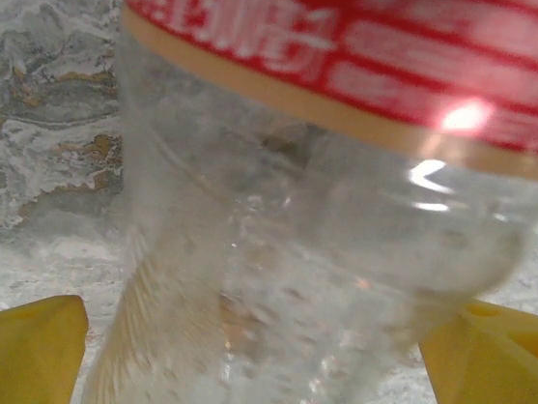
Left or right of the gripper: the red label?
right
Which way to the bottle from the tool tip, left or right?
right
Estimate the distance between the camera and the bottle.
9 cm
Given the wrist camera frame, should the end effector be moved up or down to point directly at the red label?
up
